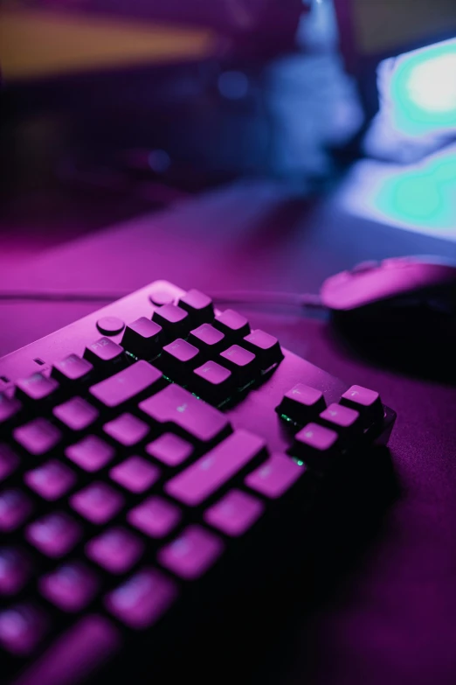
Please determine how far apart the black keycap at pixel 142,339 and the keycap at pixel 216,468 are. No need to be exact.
3 inches.
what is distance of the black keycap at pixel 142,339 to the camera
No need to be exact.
13 inches.
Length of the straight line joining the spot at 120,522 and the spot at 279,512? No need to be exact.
2 inches.
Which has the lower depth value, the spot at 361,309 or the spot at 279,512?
The spot at 279,512.
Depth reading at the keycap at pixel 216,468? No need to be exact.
10 inches.
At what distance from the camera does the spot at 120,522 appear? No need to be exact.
10 inches.
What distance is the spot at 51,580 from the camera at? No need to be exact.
9 inches.
